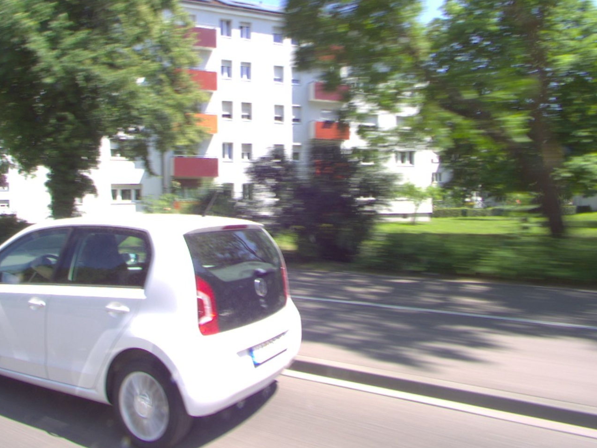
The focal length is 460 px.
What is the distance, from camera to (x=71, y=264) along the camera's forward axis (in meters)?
3.58

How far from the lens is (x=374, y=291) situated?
25.0ft

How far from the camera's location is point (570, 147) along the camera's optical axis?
20.4 metres

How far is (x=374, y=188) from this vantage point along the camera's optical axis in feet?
38.4

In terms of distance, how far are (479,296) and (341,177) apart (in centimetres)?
482

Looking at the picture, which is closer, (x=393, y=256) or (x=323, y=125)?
(x=393, y=256)

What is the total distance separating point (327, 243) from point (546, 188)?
496 cm

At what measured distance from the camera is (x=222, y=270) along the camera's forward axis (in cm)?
267

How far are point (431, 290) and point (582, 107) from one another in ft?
49.0

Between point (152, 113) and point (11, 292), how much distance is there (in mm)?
12783

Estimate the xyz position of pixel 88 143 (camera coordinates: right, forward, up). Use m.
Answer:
(-6.65, 13.76, 2.44)

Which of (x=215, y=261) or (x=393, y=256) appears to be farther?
(x=393, y=256)

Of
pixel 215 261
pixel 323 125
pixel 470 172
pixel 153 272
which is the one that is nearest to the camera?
pixel 215 261

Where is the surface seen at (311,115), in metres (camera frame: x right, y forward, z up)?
(0.89, 33.37, 7.54)

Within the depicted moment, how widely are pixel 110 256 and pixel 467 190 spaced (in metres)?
21.2

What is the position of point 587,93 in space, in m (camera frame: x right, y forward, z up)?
(11.04, 18.98, 4.88)

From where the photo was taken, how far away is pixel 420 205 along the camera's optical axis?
3370 centimetres

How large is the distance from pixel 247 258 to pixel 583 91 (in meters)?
20.2

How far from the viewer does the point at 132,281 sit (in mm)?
3147

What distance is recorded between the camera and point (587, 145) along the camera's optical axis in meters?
18.8

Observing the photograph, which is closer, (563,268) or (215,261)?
(215,261)

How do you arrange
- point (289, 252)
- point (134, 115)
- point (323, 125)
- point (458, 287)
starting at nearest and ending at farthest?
point (289, 252) → point (458, 287) → point (134, 115) → point (323, 125)

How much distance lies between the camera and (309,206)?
35.7ft
